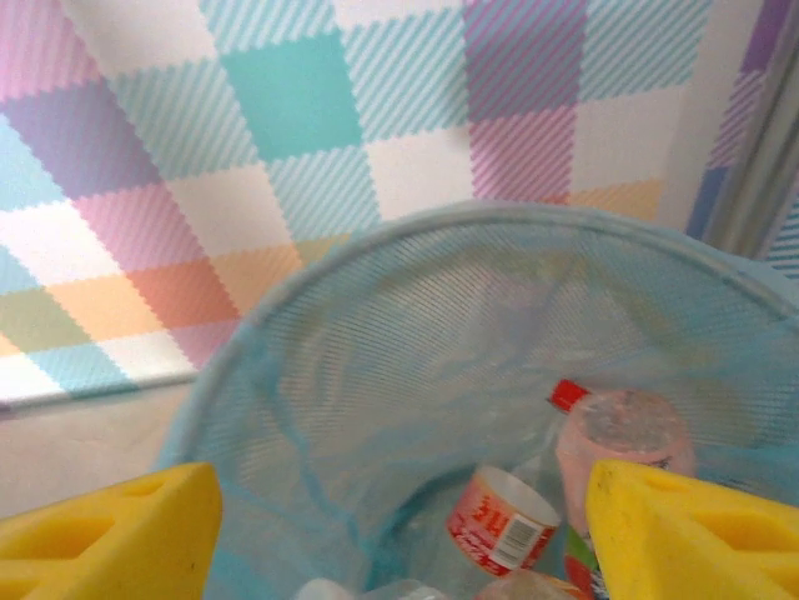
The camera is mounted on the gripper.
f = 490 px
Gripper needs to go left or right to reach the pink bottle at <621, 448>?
Right.
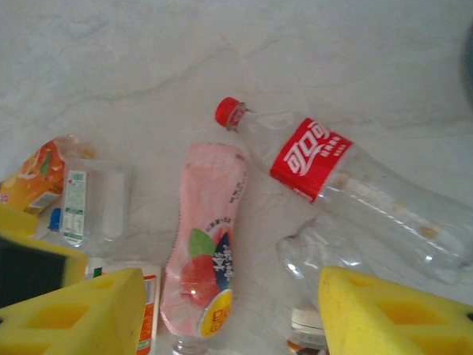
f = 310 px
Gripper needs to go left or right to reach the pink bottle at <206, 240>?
Left.
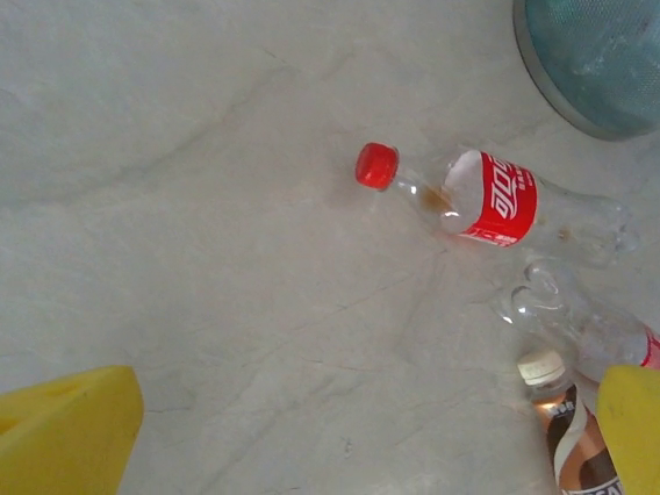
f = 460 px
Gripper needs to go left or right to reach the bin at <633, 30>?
Right.
